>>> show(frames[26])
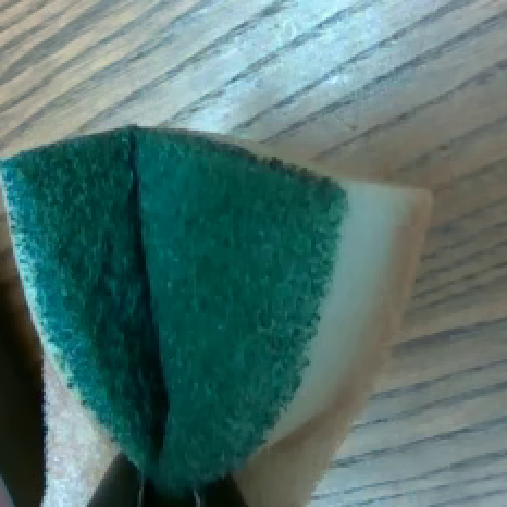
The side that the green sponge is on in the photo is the left.
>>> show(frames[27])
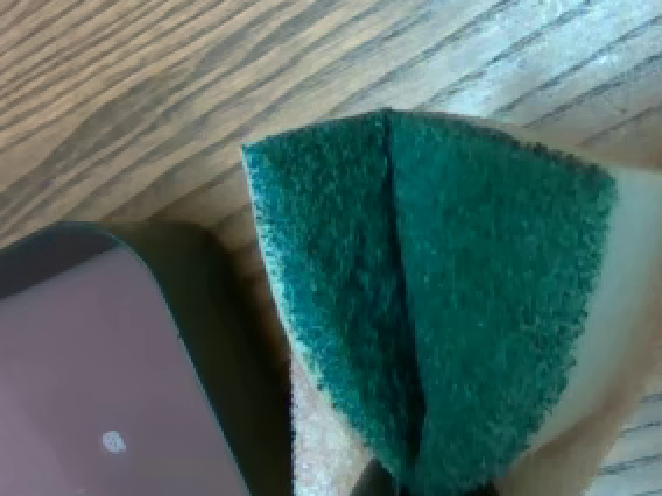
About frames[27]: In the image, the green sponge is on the right.
